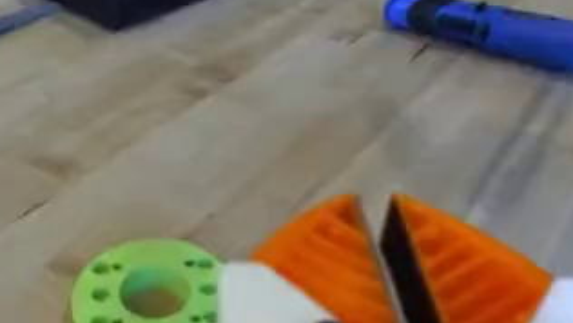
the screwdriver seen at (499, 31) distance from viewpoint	0.647 metres
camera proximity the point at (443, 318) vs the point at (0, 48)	the point at (443, 318)
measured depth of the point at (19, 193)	0.428 metres
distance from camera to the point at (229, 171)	0.473 metres
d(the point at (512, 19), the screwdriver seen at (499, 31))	0.016 metres
